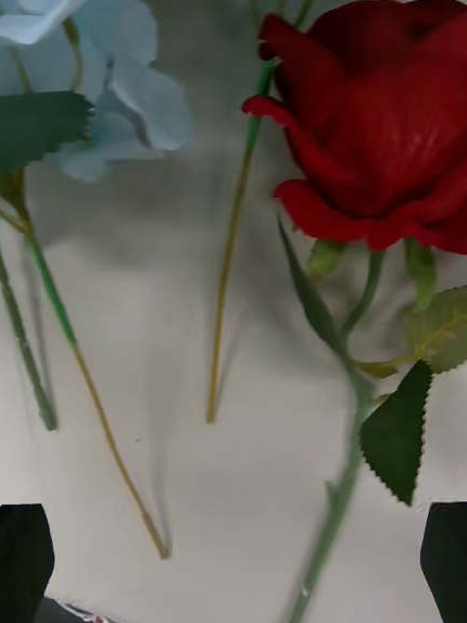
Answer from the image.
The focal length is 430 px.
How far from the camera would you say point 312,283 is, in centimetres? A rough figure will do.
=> 19 centimetres
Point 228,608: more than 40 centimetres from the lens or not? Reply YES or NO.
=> NO
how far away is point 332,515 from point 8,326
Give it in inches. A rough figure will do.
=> 9 inches
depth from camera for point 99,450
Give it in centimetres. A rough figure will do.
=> 26 centimetres
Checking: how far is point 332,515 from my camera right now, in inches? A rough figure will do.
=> 8 inches
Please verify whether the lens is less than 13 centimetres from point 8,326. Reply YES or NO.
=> NO
